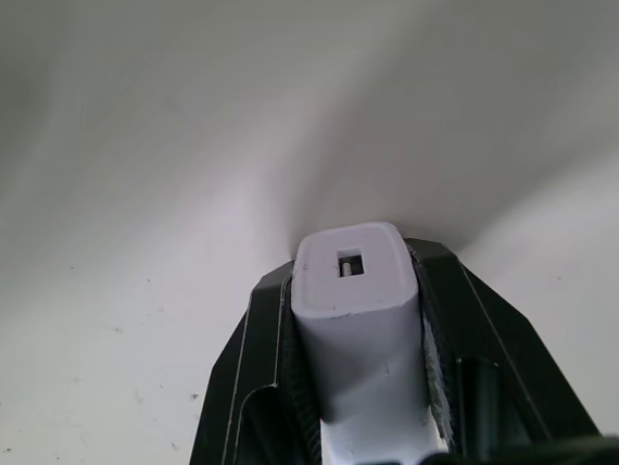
I need to know: is point 445,406 nearer the camera than point 203,237 is? Return a boolean.
true
I need to know: is point 329,187 nearer the camera than the small white plastic charger block at 356,316 is? Return a boolean.
false
How far is point 311,277 from where the picture was taken? No need to be exact.
Close to 78 mm.
Can you tell how far point 368,68 is from the camera? No need to be exact.
About 81 mm from the camera.
How far does point 406,396 lie from the point of view of this shot? No need to be exact.
78 mm or so.
Determine the distance from point 329,187 to the small white plastic charger block at 356,316. No need to be exact.
Approximately 33 mm.
Along the viewing direction, how far away is point 172,122? No need to be exact.
Somewhere near 87 mm.
Between point 445,406 and point 311,277, what's the distance? No need to be exact.
It's about 31 mm.
